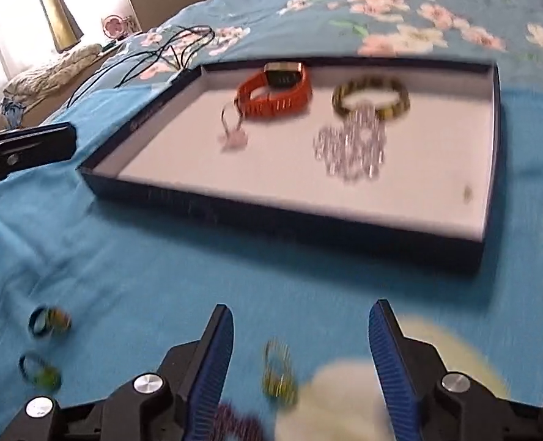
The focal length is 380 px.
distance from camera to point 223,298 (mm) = 192
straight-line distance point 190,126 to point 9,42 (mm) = 2483
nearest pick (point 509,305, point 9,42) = point 509,305
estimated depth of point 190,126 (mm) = 342
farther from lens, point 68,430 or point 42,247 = point 42,247
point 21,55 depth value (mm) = 1939
